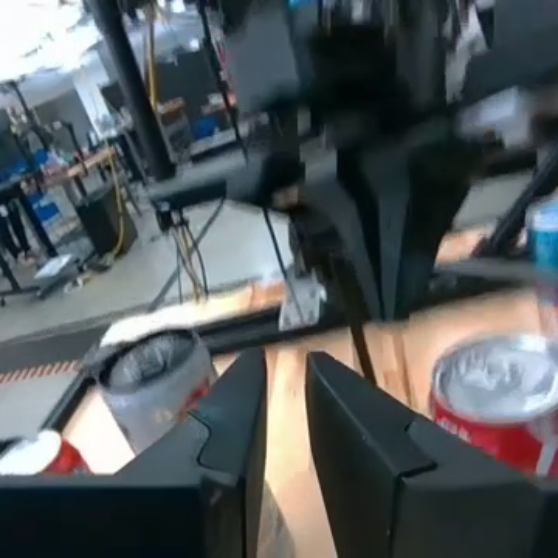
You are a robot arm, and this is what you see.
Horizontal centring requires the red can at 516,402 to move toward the left.
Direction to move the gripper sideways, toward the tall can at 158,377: left.
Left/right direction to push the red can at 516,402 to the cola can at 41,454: left.
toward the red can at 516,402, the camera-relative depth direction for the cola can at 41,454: closer
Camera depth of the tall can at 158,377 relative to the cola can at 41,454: closer.
